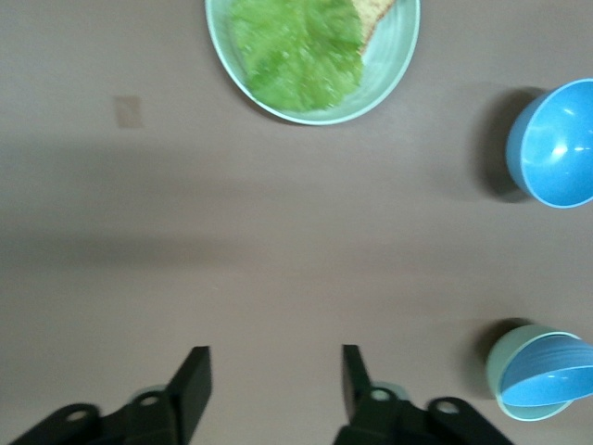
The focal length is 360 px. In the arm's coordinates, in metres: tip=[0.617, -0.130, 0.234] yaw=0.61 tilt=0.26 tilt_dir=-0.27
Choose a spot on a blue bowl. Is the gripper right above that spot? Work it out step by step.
Blue bowl: pixel (550, 136)
Going straight down, the gripper lands at: (252, 223)
Offset right in the picture ≈ 0.349 m
Offset up in the picture ≈ 0.082 m
Picture right, in the arm's axes = (cos(yaw), sin(yaw)) = (cos(0.61), sin(0.61)) = (0.820, 0.573)
Picture up, in the arm's axes = (-sin(yaw), cos(yaw)) = (-0.573, 0.820)
Move = offset right × picture right + offset up × picture up = 0.349 × (0.820, 0.573) + 0.082 × (-0.573, 0.820) = (0.239, 0.267) m
Target = tip + move = (0.617, -0.130) + (0.239, 0.267) = (0.856, 0.137) m
Length of the move = √(0.239² + 0.267²) = 0.358 m
Lined up (within 0.02 m)? 0.358 ≥ 0.02, so no
